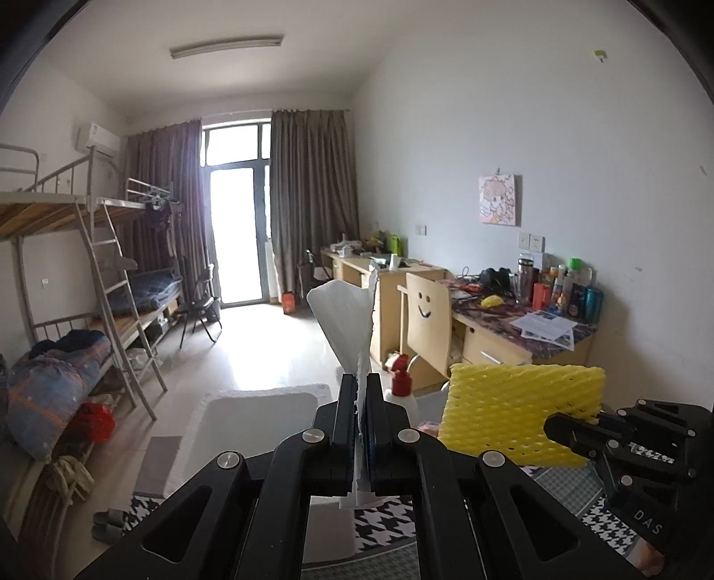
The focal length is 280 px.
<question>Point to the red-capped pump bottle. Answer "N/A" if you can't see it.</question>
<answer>(402, 384)</answer>
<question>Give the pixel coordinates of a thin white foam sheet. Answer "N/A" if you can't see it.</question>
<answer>(346, 321)</answer>
